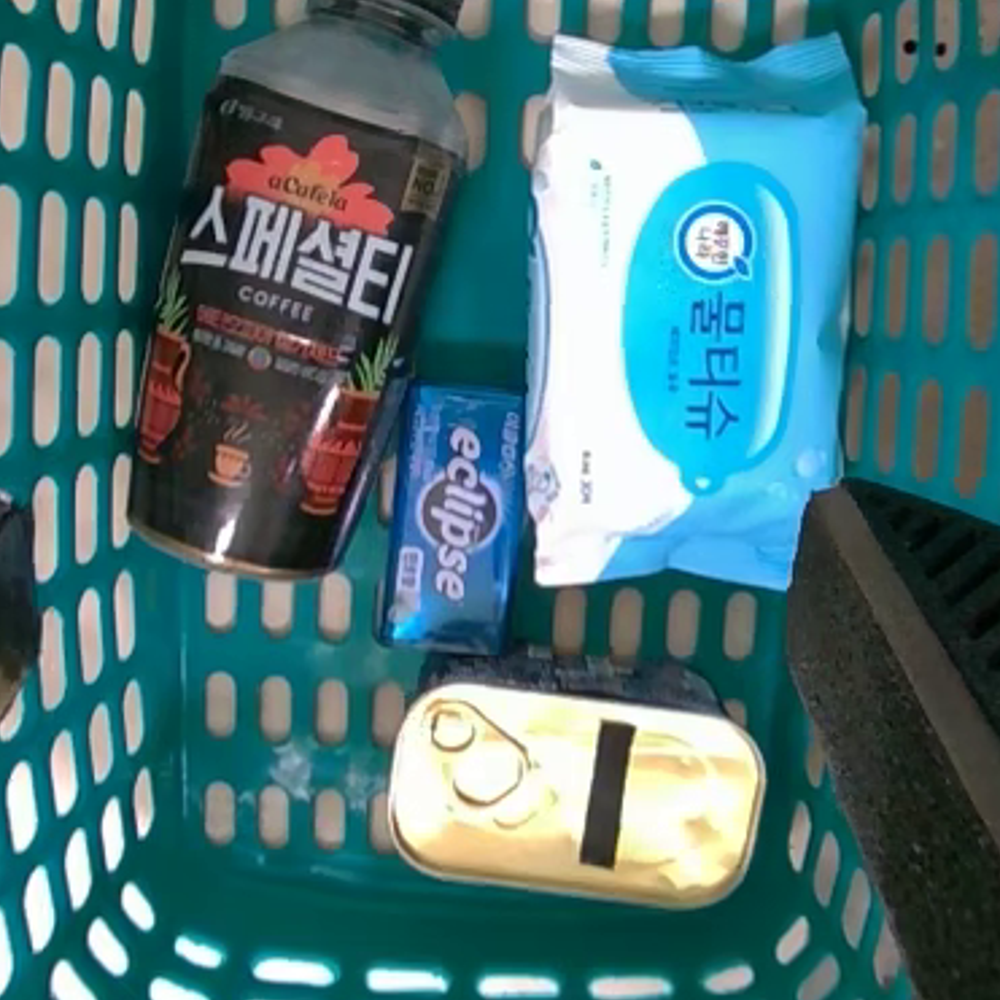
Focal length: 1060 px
Tip to tip, the tin near (540, 799) measures about 10.0 cm.
The tin near (540, 799) has a width of 6.2 cm.
From the camera's viewpoint, the farther of the small blue pack near (451, 529) and the bottle near (278, 338) is the small blue pack.
The estimated depth of the tin near (540, 799) from the camera is 28.5 cm.
